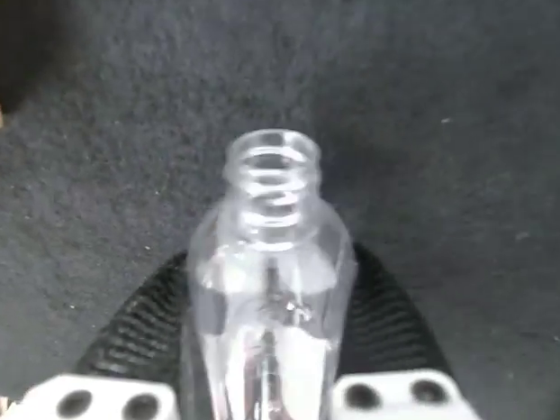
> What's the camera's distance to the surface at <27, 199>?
5.6 inches
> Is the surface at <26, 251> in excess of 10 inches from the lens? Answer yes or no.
no
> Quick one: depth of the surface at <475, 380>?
6.4 inches
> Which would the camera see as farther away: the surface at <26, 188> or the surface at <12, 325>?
the surface at <12, 325>
